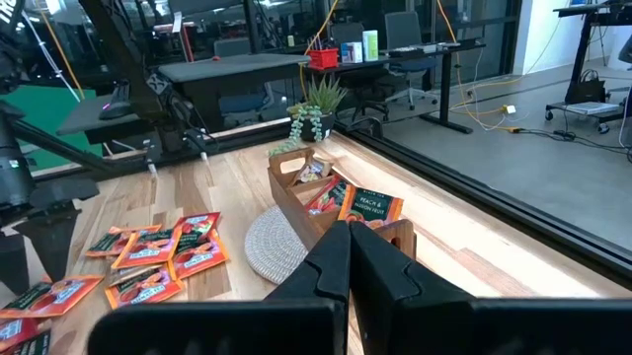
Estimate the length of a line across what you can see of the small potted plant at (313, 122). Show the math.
Real size ≈ 10.2 cm
Endpoints: (288, 111), (330, 129)
Size in pixels = √((330 - 288)² + (129 - 111)²) = 46 px
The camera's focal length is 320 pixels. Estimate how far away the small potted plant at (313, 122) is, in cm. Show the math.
Distance from the camera = focal length · real size / size in pixels = 320 · 10.2 / 46 = 71.0 cm
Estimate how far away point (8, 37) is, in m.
0.36
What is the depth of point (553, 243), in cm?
33.2
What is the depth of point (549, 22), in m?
4.65
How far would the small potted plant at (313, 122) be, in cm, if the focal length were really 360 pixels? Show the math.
Distance from the camera = focal length · real size / size in pixels = 360 · 10.2 / 46 = 79.8 cm
